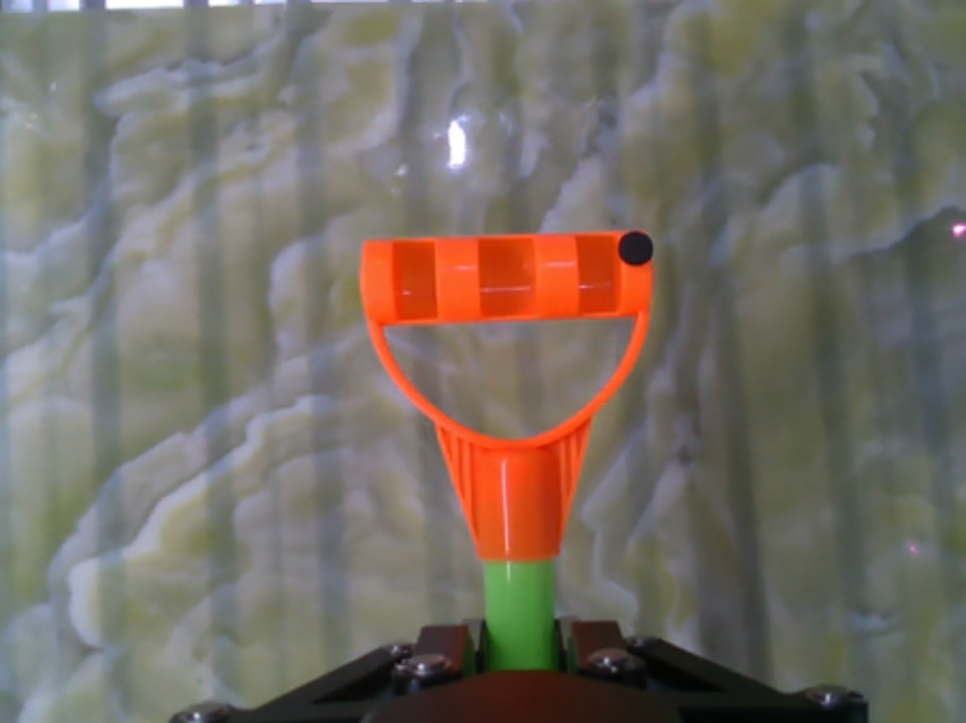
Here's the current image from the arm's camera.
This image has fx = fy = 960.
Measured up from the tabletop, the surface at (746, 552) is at 0.0 cm.
